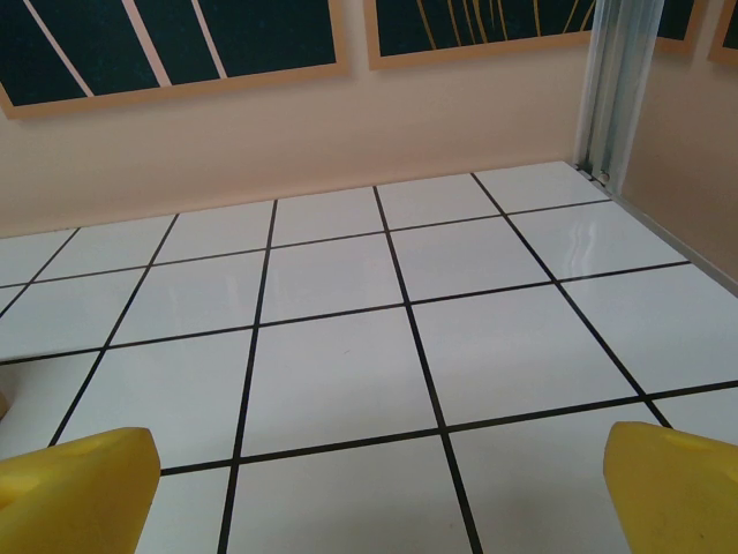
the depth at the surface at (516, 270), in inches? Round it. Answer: About 12in from the camera.
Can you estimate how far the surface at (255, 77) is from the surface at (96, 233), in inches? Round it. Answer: Close to 8in.
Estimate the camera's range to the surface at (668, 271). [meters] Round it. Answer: Roughly 0.30m from the viewpoint.
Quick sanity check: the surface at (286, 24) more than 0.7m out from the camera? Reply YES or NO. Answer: NO.
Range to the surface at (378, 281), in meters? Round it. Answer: About 0.32m.
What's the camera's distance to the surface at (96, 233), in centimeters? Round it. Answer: 44cm.
